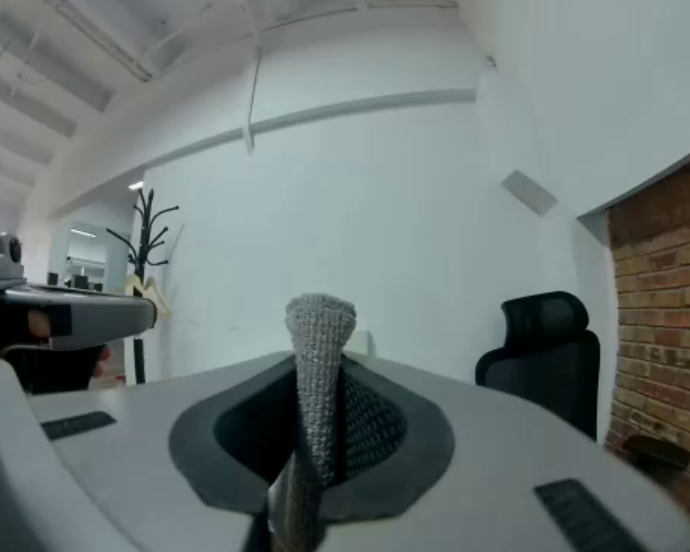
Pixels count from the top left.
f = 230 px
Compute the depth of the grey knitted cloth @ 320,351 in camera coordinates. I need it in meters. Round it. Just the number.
0.10
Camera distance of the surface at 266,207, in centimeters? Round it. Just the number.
107
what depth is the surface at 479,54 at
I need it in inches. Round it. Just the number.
35
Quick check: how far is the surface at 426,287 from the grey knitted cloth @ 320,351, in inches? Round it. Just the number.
36
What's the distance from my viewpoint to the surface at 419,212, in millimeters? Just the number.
960
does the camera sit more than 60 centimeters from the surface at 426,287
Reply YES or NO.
YES
